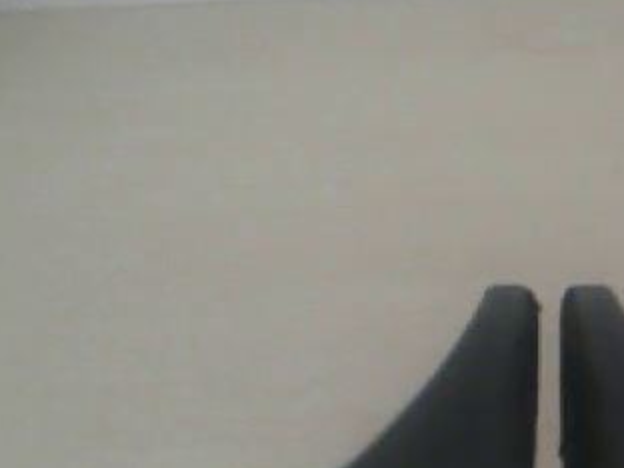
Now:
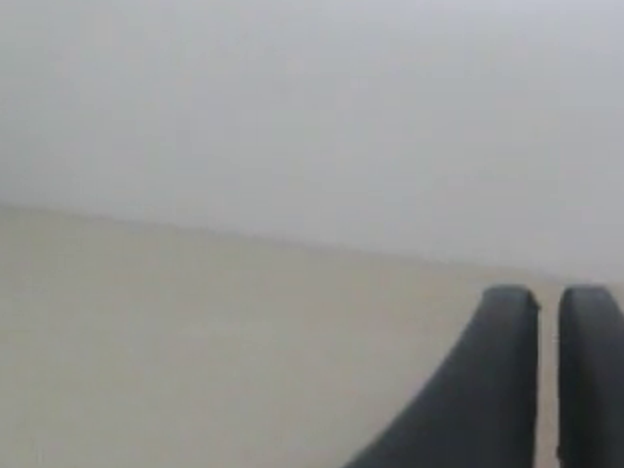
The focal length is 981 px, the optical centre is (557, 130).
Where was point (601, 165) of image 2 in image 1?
out of view
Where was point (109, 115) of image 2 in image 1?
out of view
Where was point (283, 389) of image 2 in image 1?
[382, 125]
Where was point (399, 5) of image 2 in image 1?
out of view
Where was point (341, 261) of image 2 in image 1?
[421, 4]
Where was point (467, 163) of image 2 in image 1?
out of view
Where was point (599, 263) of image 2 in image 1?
out of view
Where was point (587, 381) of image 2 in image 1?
on the gripper
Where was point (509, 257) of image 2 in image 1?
out of view
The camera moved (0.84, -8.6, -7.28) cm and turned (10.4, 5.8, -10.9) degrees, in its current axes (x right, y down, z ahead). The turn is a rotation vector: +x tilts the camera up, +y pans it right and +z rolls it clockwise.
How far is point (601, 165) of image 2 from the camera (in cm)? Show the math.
Same point in image 1: out of view, so can't triangulate
Estimated depth ≈ 70.7 cm
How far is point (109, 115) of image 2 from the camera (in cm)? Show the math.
Same point in image 1: out of view, so can't triangulate
Estimated depth ≈ 70.4 cm
